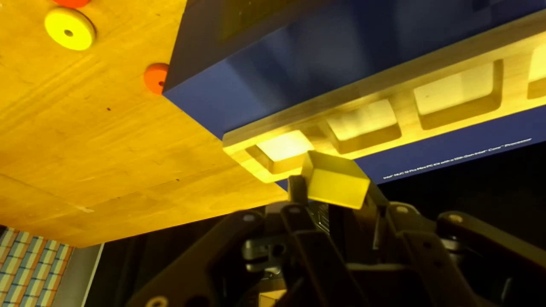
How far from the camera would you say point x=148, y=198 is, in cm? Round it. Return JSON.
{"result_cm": 57}
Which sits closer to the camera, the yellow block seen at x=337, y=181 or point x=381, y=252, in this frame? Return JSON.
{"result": "point x=381, y=252"}
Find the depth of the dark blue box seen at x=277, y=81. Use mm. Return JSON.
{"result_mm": 170}
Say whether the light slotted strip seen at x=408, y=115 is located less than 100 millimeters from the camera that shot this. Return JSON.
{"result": false}
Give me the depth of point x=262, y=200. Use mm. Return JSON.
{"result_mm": 579}
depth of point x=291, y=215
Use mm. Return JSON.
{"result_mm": 123}
